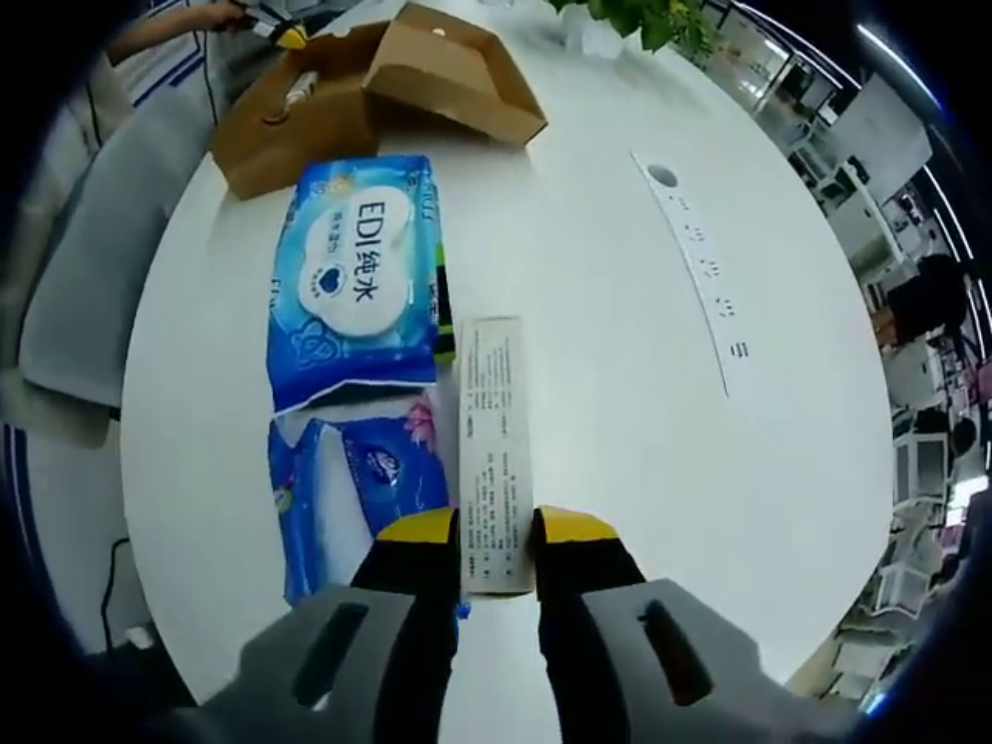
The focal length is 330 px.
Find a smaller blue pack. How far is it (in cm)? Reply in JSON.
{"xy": [351, 479], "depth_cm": 12.4}
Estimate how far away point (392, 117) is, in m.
0.271
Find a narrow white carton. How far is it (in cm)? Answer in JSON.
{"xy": [493, 450], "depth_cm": 12.6}
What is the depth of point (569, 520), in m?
0.097
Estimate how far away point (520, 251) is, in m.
0.235
